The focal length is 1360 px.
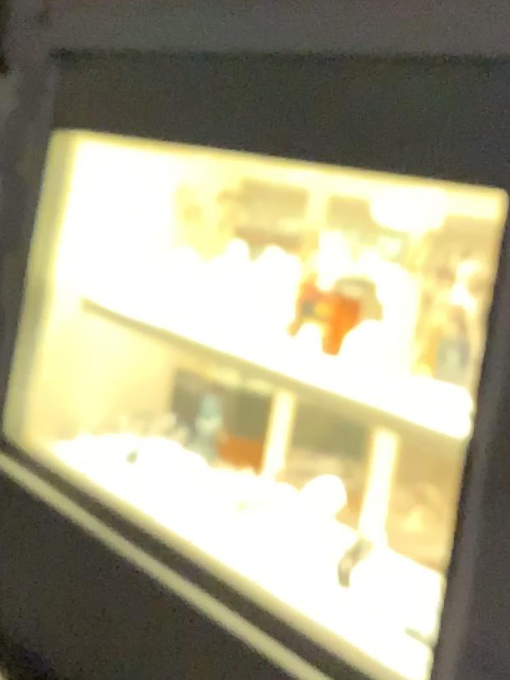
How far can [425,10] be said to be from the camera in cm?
352

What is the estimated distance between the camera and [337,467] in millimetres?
4664

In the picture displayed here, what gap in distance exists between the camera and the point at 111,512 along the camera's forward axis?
4955 millimetres

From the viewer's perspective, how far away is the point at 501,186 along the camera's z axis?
3.31 m

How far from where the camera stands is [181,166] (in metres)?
4.58

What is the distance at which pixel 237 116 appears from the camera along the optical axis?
431 centimetres

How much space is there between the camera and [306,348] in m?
4.96

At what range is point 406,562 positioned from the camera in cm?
431
